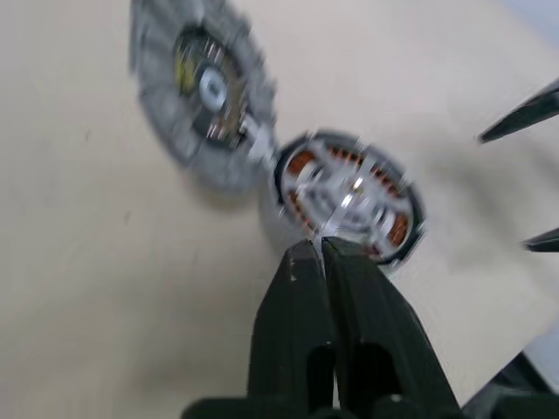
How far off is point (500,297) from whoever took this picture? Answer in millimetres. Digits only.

223

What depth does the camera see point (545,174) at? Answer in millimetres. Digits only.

330

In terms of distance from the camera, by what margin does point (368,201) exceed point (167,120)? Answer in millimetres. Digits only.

40

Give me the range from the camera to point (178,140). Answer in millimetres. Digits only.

132

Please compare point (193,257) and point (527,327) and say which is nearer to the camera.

point (193,257)

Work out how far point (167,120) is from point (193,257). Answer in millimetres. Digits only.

68

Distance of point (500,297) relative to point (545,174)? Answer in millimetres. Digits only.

182

